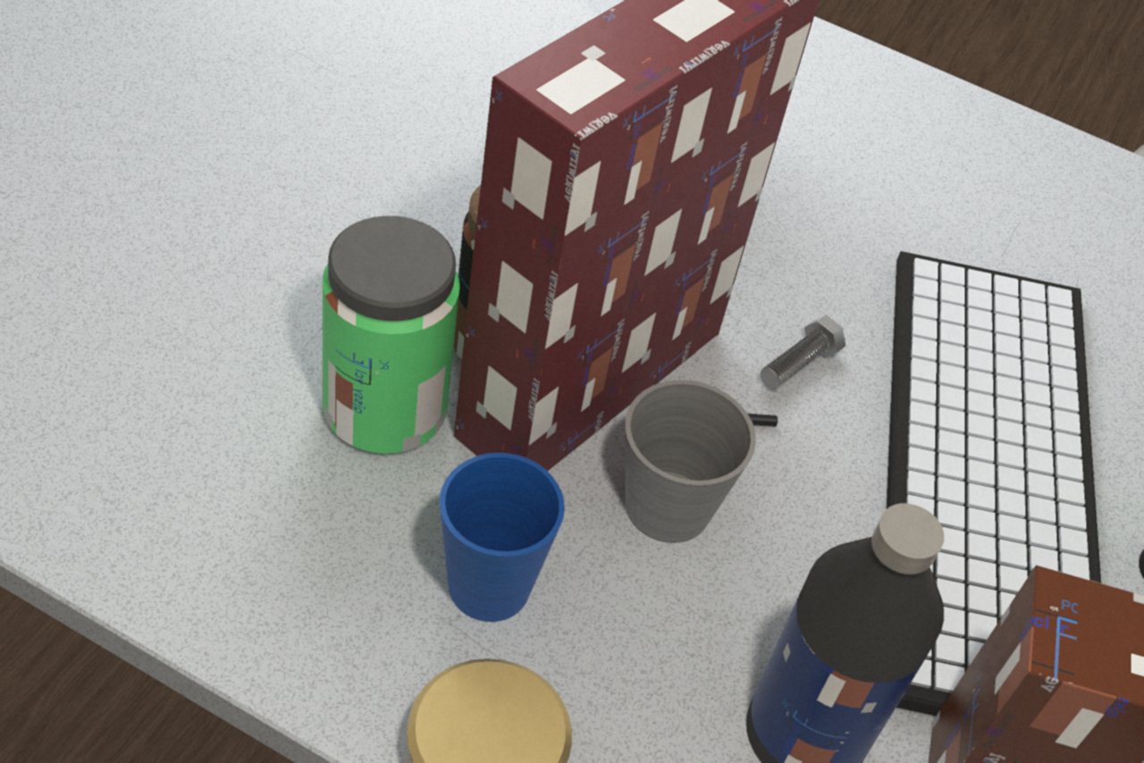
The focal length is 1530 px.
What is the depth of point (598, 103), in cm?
72.1
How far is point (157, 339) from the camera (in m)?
0.961
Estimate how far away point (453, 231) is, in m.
1.053
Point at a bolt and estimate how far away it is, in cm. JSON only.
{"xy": [805, 351], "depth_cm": 99.6}
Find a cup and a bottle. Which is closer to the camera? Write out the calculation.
Cup: at (686, 448), depth ≈ 92.5 cm
Bottle: at (851, 644), depth ≈ 71.5 cm
Depths: 71.5 < 92.5
Answer: bottle
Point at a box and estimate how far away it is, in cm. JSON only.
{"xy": [617, 211], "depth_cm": 78.1}
